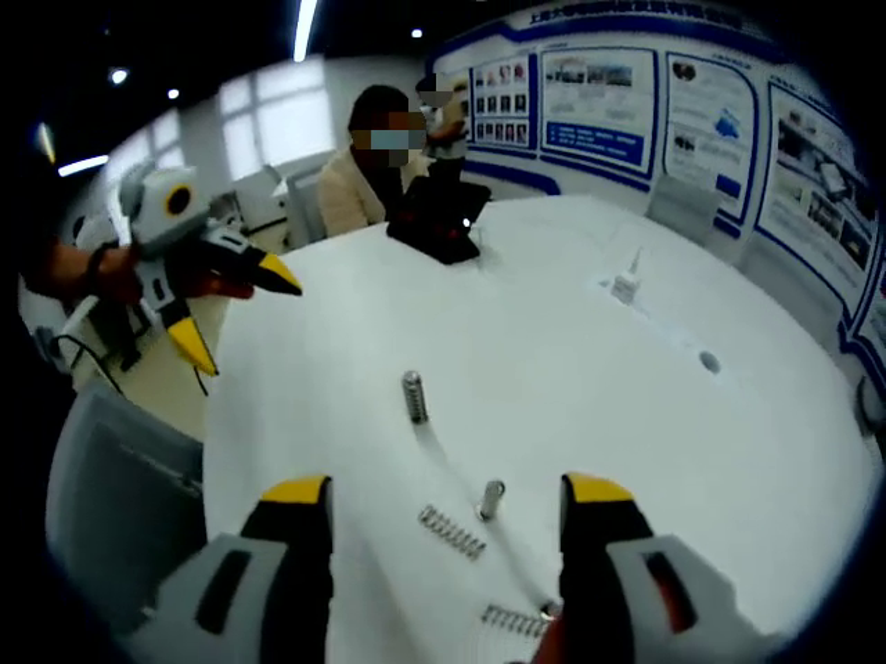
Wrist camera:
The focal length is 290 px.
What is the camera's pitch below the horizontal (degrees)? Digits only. 40
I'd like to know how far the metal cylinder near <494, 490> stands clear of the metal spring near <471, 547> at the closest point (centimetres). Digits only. 1.3
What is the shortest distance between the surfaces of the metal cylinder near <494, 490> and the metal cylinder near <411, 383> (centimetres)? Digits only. 9.1
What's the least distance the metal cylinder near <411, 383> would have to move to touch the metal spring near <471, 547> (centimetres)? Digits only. 7.6
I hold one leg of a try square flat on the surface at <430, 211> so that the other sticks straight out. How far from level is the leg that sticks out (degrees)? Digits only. 37
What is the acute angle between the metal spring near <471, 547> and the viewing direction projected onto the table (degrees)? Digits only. 47
